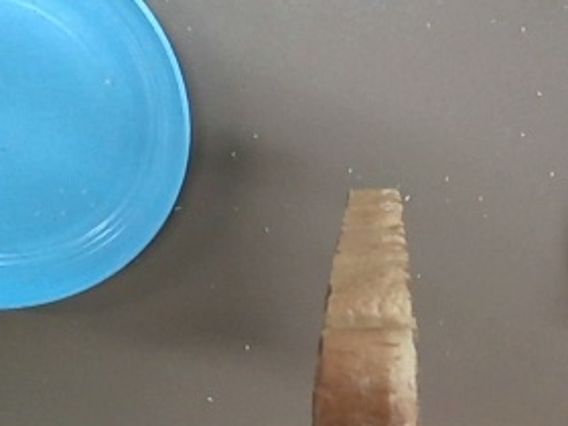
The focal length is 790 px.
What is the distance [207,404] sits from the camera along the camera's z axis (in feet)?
1.624

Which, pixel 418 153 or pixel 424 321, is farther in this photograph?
pixel 424 321

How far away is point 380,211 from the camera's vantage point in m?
0.216

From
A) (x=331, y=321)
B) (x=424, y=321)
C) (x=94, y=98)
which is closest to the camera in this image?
(x=331, y=321)

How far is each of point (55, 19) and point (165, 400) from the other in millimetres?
227

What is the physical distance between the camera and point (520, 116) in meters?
0.461

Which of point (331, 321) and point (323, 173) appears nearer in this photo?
point (331, 321)

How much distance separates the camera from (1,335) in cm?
46.7

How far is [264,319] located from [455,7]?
0.704 ft

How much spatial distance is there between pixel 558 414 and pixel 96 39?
1.257 feet

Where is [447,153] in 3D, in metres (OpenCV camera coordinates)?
(0.098, -0.036, 0.463)

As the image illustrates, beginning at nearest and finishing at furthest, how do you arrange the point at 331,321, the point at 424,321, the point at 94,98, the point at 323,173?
the point at 331,321, the point at 94,98, the point at 323,173, the point at 424,321

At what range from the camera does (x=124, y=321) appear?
1.548ft

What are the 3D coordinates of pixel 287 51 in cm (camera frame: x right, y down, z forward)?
(0.3, -8.7, 43.6)

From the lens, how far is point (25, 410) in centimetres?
48.2

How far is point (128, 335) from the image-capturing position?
475 mm

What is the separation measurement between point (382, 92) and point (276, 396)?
0.658 ft

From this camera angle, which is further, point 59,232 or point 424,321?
point 424,321

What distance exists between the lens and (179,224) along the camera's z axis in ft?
1.503

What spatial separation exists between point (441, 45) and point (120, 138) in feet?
0.599

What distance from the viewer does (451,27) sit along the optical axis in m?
0.441

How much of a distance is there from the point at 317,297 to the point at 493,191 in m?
0.126

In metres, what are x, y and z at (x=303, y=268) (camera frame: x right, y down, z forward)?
(0.013, 0.034, 0.475)
